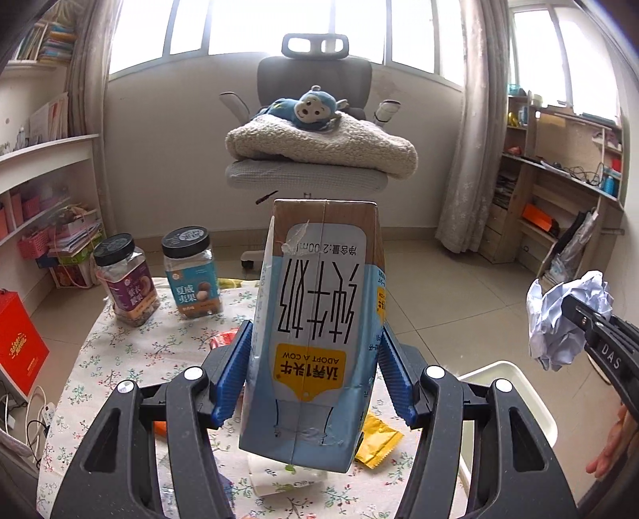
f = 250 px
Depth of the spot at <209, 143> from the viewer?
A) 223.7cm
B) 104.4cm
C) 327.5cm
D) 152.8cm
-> B
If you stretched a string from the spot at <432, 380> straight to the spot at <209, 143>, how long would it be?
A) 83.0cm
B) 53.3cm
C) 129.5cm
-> C
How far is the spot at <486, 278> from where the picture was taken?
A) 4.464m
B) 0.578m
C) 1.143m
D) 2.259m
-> C
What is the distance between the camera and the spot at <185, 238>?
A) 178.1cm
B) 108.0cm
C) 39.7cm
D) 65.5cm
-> C
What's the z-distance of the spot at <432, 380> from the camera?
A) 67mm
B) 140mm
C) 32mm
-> A
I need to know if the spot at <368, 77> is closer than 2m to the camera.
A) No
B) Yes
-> B
